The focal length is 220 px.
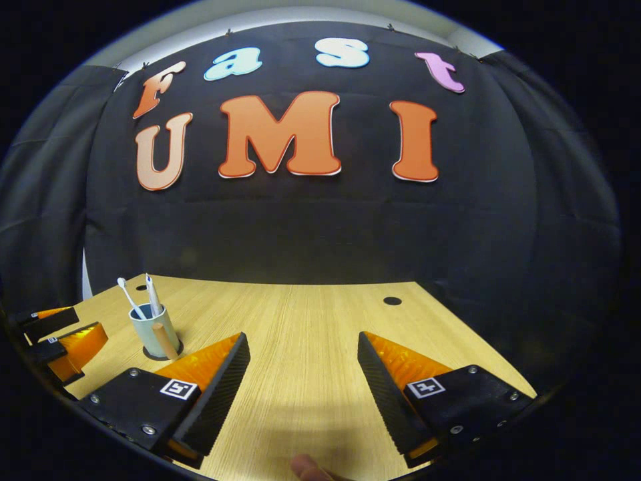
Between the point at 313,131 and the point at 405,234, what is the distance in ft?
1.351

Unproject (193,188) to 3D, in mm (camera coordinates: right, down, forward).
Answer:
(-381, -185, 546)

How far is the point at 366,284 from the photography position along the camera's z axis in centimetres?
65.0

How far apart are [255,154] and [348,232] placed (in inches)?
14.04

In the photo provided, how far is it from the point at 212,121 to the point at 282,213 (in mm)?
392

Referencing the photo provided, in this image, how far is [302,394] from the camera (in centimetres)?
22.0

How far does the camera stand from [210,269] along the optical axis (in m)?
0.639

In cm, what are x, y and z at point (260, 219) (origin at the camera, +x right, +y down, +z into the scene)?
(-16.9, -6.8, 58.1)

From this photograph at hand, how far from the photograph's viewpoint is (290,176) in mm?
540

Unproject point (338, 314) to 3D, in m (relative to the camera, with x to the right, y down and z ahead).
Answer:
(0.045, 0.194, 0.465)

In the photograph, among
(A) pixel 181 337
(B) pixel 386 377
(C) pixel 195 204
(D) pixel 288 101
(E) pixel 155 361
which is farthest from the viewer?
(C) pixel 195 204

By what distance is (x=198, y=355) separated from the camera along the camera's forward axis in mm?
94

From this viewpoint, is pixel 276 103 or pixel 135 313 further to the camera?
pixel 276 103

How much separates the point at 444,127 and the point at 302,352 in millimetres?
739

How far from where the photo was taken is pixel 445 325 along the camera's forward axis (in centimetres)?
38.5

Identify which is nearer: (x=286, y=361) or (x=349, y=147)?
(x=286, y=361)

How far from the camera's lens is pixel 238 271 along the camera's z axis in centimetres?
63.9

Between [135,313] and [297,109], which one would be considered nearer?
[135,313]

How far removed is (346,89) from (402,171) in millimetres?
311

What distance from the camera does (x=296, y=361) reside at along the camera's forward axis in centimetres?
29.9

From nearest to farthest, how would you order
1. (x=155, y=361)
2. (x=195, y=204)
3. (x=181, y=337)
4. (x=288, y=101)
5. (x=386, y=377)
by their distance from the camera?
1. (x=386, y=377)
2. (x=155, y=361)
3. (x=181, y=337)
4. (x=288, y=101)
5. (x=195, y=204)

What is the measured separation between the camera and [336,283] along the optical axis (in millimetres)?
650

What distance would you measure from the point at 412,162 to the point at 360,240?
0.295 meters
